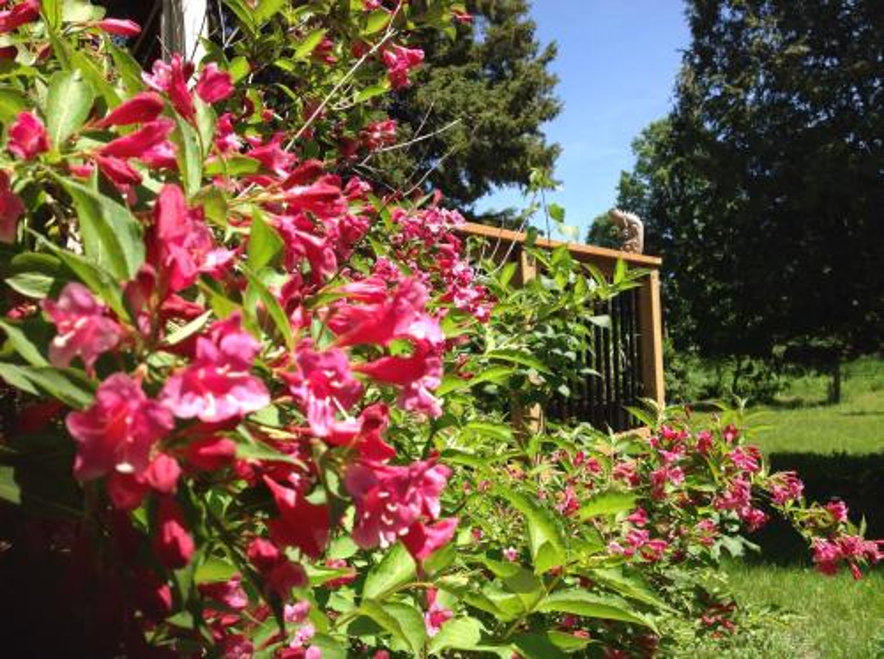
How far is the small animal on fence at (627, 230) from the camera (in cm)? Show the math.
Edge pixels: (621, 209), (635, 253)
True size ≈ 34.2 cm
Size in the image = √((635 − 621)² + (253 − 209)²) = 46 px
Focal length ≈ 870 px
Depth = focal length × true size ÷ size in the image = 870 × 34.2 ÷ 46 = 646.8 cm
